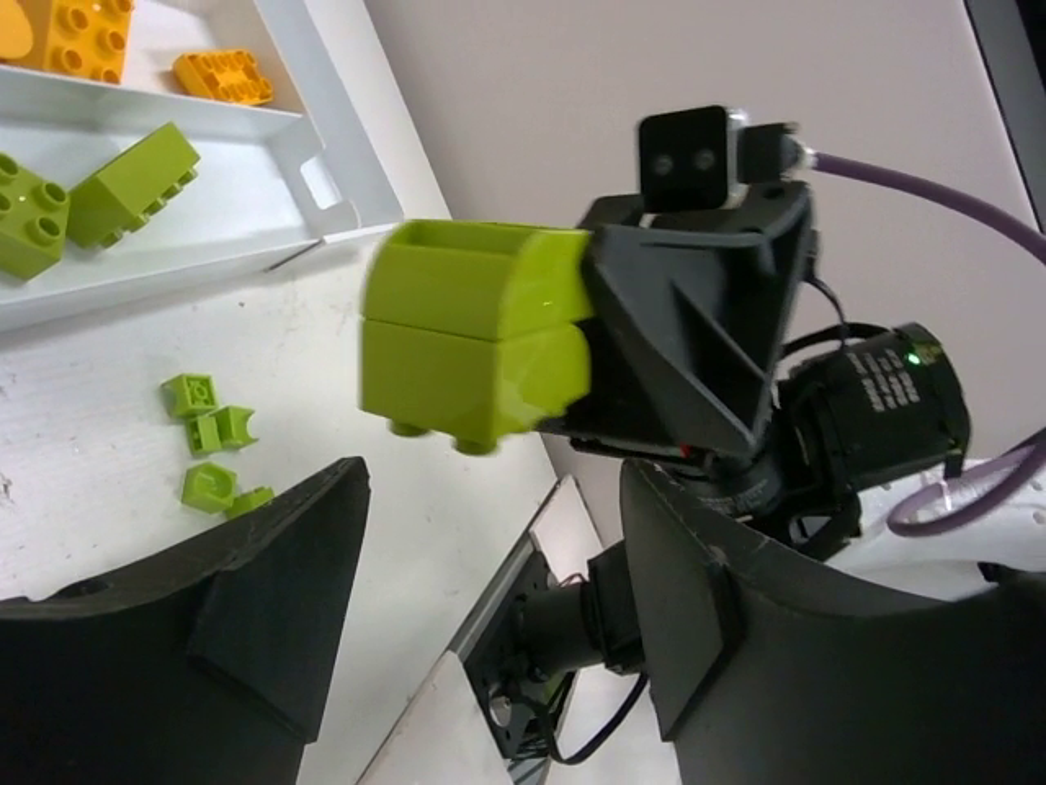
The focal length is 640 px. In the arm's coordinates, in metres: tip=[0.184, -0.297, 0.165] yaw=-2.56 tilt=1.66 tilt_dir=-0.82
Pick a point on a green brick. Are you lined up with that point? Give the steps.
Green brick: pixel (118, 200)
Where the gripper would land if lowered straight down: (52, 646)
Error right in the picture ≈ -0.083 m, ignoring height (the point only appears right of the landing spot because of the viewpoint)
Error up in the picture ≈ 0.131 m
Picture right, in the arm's axes = (cos(yaw), sin(yaw)) = (cos(-2.56), sin(-2.56)) = (-0.836, -0.549)
Picture up, in the arm's axes = (-sin(yaw), cos(yaw)) = (0.549, -0.836)
Move = error right × picture right + error up × picture up = -0.083 × (-0.836, -0.549) + 0.131 × (0.549, -0.836) = (0.141, -0.064) m
Target = tip + move = (0.184, -0.297) + (0.141, -0.064) = (0.325, -0.361) m
Length of the move = √(0.141² + (-0.064)²) = 0.155 m
Lined up (within 0.02 m)? 0.155 ≥ 0.02, so no
